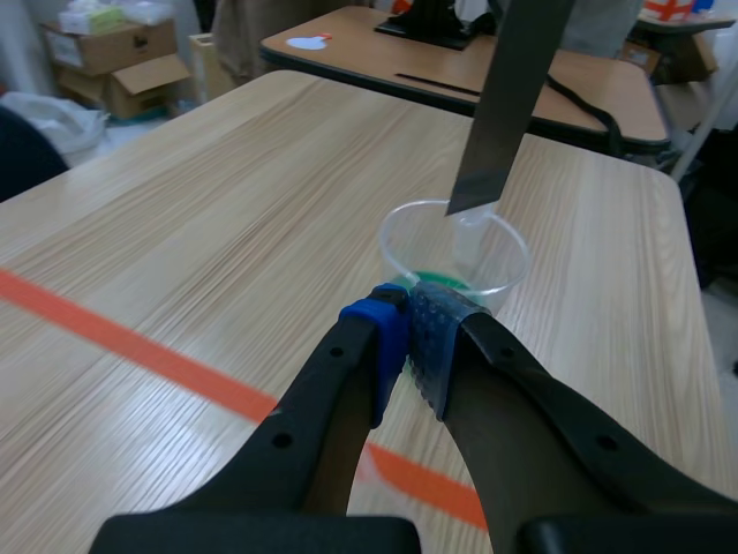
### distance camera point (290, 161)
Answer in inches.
20.0

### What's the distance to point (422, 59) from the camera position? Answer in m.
0.836

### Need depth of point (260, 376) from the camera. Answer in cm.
29.5

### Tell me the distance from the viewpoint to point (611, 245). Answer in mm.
455

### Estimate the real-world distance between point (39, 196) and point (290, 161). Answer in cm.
24.0

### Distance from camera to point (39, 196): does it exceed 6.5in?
yep

